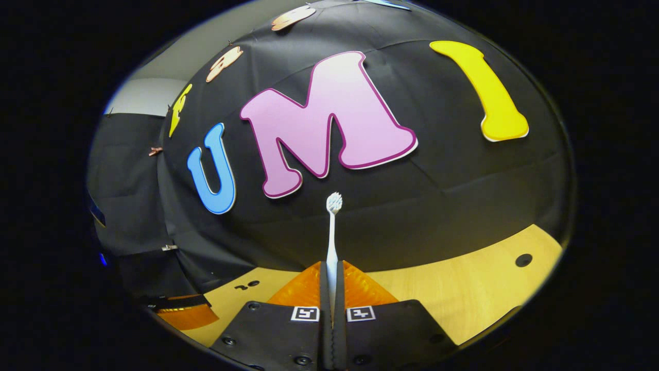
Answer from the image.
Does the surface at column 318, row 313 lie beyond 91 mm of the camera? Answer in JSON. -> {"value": false}
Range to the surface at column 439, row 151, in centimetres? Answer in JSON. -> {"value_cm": 24.9}
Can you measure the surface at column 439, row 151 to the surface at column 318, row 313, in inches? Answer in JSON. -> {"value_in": 12.5}
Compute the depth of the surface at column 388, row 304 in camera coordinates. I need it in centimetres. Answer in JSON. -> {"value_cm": 6.2}
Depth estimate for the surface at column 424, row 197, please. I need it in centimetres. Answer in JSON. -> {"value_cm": 28.8}
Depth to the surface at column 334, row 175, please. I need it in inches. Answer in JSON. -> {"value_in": 13.2}
